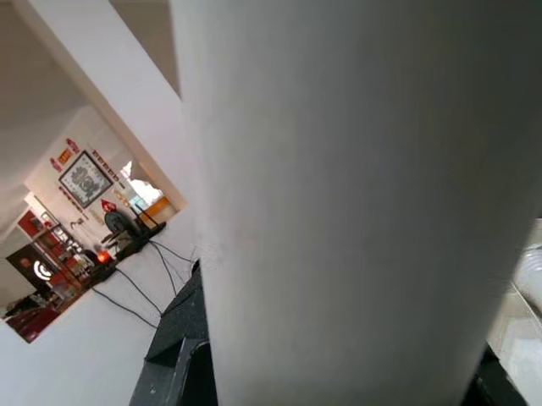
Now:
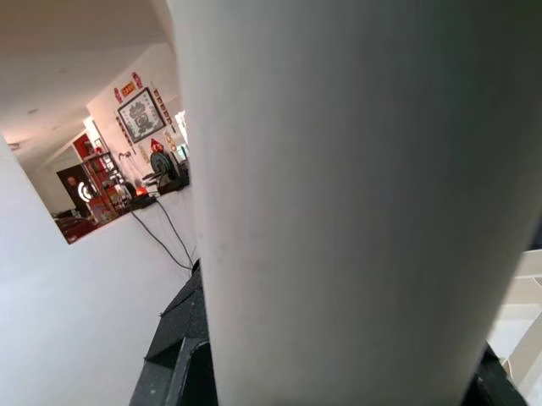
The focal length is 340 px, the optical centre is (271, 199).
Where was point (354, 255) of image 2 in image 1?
out of view
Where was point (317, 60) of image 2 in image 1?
out of view
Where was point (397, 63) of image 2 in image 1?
out of view
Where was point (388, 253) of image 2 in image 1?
out of view
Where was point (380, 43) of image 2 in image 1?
out of view
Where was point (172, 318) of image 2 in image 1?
on the gripper
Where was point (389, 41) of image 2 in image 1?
out of view
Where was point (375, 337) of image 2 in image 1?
out of view
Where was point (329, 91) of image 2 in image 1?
out of view
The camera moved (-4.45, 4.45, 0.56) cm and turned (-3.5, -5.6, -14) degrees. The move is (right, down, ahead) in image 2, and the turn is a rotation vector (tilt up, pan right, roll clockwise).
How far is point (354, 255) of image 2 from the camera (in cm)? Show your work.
Same point in image 1: out of view, so can't triangulate
Depth by eye ~ 4.8 cm
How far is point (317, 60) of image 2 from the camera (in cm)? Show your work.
Same point in image 1: out of view, so can't triangulate
Depth by eye ~ 4.1 cm
